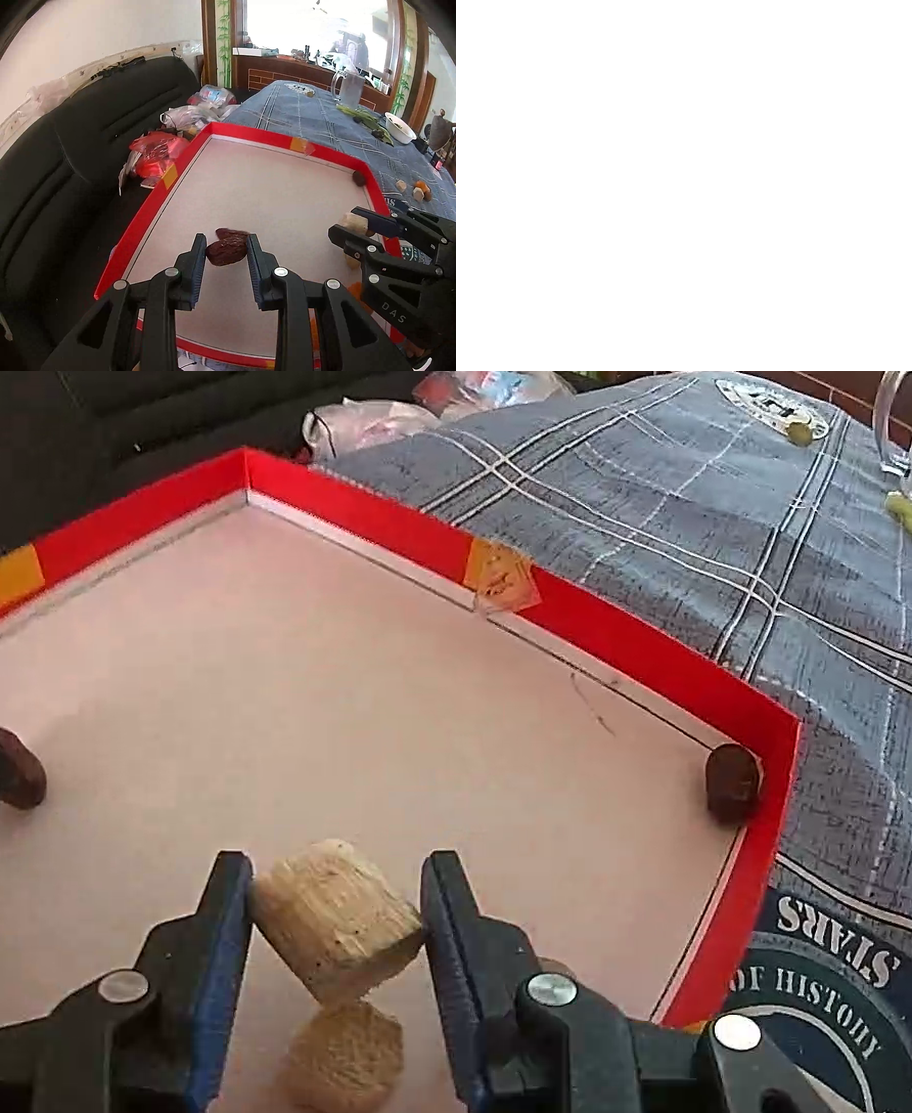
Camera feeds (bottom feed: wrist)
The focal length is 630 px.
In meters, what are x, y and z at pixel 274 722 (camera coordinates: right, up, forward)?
(-0.055, 0.006, 0.186)

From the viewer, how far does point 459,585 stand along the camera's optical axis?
231 mm

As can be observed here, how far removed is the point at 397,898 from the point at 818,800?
6.44 inches

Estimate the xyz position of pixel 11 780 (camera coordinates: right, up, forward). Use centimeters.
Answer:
(-11.2, -1.1, 13.2)

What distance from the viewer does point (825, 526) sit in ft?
1.115

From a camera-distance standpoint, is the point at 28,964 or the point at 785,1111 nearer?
the point at 785,1111

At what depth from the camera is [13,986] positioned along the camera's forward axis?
116mm

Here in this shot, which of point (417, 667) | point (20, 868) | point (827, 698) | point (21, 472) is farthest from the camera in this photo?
point (21, 472)

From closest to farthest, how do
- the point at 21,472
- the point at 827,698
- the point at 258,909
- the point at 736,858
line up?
the point at 258,909 → the point at 736,858 → the point at 827,698 → the point at 21,472

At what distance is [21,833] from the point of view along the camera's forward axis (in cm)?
14.4

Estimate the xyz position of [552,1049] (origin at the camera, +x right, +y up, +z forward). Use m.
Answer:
(0.014, -0.038, 0.072)

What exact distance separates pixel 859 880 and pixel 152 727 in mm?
233

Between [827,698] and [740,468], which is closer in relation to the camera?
[827,698]

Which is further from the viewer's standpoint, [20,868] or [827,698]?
[827,698]

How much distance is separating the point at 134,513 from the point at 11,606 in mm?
65

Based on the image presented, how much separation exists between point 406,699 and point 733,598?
17.1 cm

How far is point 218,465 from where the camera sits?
24.5 centimetres

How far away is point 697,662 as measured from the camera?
0.196 m

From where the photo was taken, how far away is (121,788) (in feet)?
0.527

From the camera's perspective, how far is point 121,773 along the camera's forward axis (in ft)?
0.538

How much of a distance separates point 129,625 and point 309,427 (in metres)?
0.803

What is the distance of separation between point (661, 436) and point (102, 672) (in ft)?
1.290

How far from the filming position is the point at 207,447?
31.29 inches
